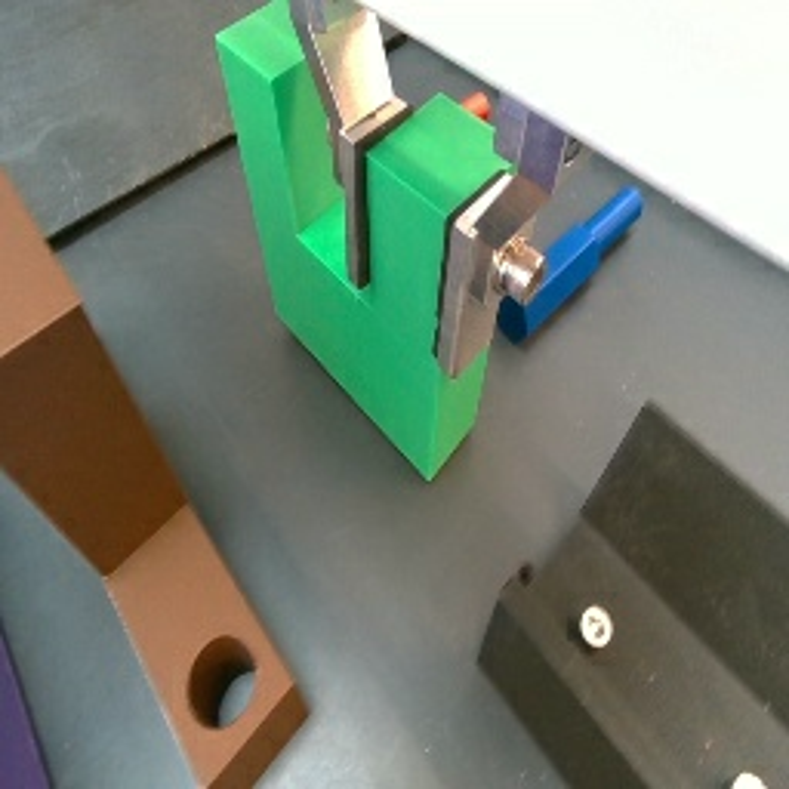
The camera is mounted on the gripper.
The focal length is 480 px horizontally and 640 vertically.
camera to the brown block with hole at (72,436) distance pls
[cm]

Around 12.0 cm.

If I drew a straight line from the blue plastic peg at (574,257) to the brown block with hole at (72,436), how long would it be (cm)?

About 20.9 cm.

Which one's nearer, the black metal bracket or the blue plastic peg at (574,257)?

The black metal bracket is closer to the camera.

